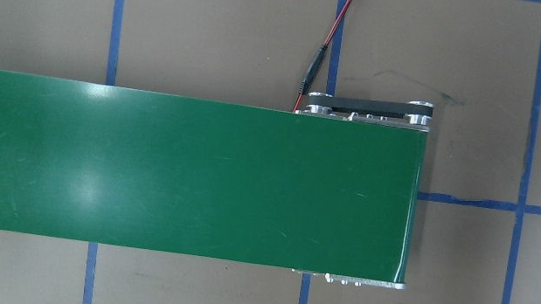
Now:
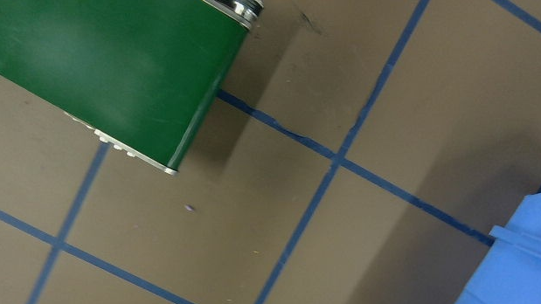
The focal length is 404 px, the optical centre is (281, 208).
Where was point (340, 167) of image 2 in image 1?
[525, 214]
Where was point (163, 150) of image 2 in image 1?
[390, 269]
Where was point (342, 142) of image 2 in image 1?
[518, 191]
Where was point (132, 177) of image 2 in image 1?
[339, 299]
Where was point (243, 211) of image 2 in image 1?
[450, 291]
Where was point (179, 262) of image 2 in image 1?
out of view
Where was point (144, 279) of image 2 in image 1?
out of view
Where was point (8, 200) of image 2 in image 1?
out of view
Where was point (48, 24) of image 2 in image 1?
[255, 198]
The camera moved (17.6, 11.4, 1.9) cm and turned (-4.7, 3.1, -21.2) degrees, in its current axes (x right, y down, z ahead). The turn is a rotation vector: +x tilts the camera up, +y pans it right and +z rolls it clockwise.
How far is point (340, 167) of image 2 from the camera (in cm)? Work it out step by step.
In image 1: (525, 214)
Lens distortion: small
With the camera's turn undone = (525, 214) rotated by (4.7, -3.1, 21.2) degrees = (483, 263)
Disparity in x = 483 - 340 = 143 px
Pixels from centre = 483 - 281 = 202 px
Depth = (focal length * move right - pixels from centre * move ahead) / disparity = (404 * 17.6 - 202 * 1.9) / 143 = (7110.4 - 383.8) / 143 = 6726.6 / 143 = 47.0 cm
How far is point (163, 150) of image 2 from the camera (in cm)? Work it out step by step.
In image 1: (390, 269)
Lens distortion: small
With the camera's turn undone = (390, 269) rotated by (4.7, -3.1, 21.2) degrees = (344, 266)
Disparity in x = 344 - 163 = 181 px
Pixels from centre = 344 - 281 = 63 px
Depth = (focal length * move right - pixels from centre * move ahead) / disparity = (404 * 17.6 - 63 * 1.9) / 181 = (7110.4 - 119.7) / 181 = 6990.7 / 181 = 38.6 cm
